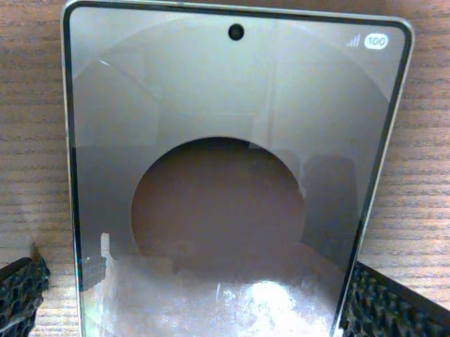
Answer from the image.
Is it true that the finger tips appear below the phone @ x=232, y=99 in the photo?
yes

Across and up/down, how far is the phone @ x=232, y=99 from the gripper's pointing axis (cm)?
right 1.2 centimetres; up 5.4 centimetres

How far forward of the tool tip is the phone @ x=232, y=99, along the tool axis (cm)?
~0.7 centimetres

